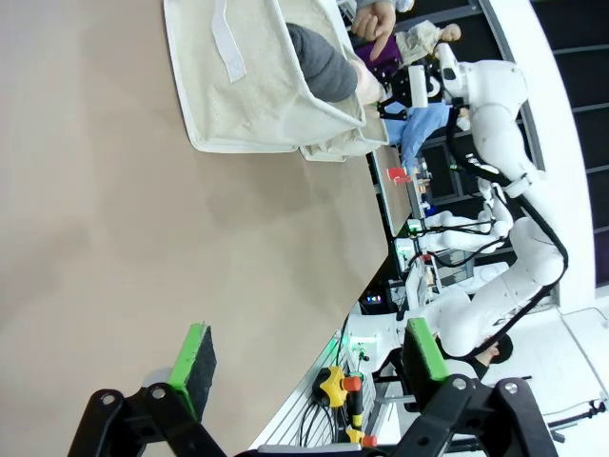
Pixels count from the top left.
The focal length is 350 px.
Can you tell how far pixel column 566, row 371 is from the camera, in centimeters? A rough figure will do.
236 centimeters.
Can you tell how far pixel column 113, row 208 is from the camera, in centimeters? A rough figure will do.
24 centimeters.
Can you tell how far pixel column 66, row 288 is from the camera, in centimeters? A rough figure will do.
19 centimeters.
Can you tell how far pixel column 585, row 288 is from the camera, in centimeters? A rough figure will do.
308 centimeters.
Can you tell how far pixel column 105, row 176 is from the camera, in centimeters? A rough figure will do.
24 centimeters.
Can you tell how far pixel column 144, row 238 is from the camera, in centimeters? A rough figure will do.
27 centimeters.
